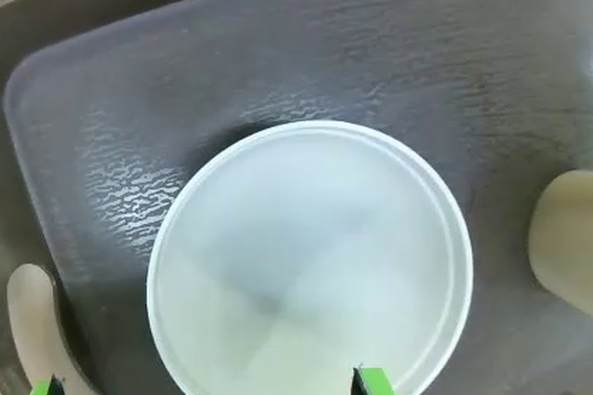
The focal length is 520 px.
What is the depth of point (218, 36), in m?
0.203
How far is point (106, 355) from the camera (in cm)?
22.2
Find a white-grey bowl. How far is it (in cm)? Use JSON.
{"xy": [311, 275], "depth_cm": 21.3}
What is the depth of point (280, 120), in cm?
20.6
